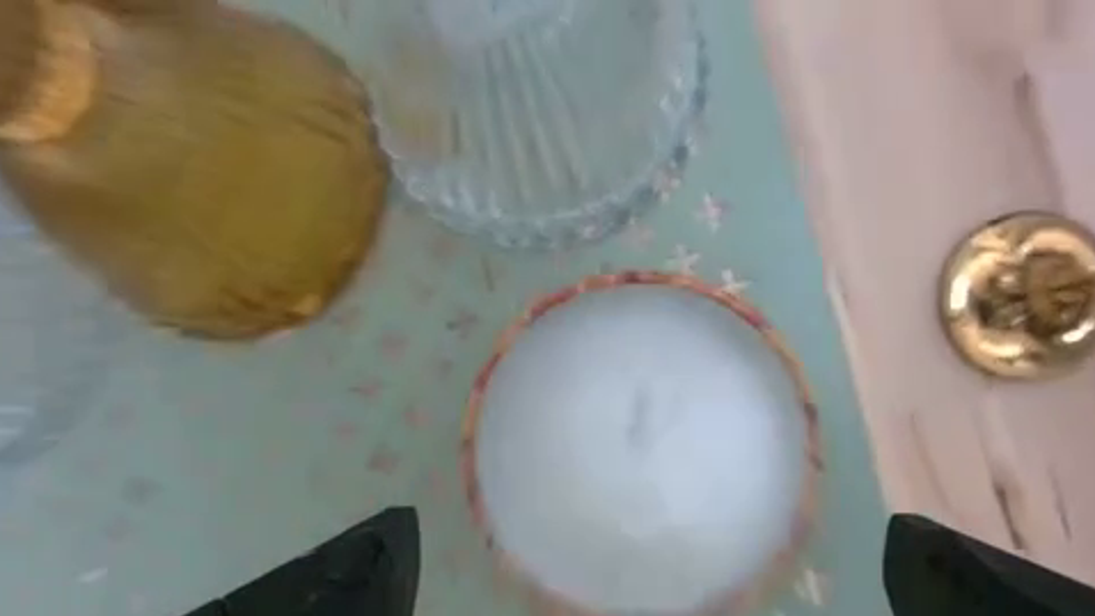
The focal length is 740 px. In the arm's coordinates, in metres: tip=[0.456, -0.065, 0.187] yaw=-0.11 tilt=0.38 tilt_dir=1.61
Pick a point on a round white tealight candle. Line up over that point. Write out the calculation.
Round white tealight candle: at (640, 449)
Spot straight below the gripper: (655, 532)
Gap right in the image ≈ -0.002 m
Gap up in the image ≈ 0.013 m
Image right, in the arm's axes = (cos(yaw), sin(yaw)) = (cos(-0.11), sin(-0.11)) = (0.994, -0.110)
Image up, in the arm's axes = (-sin(yaw), cos(yaw)) = (0.110, 0.994)
Move = gap right × image right + gap up × image up = -0.002 × (0.994, -0.110) + 0.013 × (0.110, 0.994) = (-0.001, 0.013) m
Target = tip + move = (0.456, -0.065) + (-0.001, 0.013) = (0.455, -0.052) m
Distance to move = √((-0.001)² + 0.013²) = 0.013 m
Lined up already (within 0.02 m)? 0.013 < 0.02, so yes
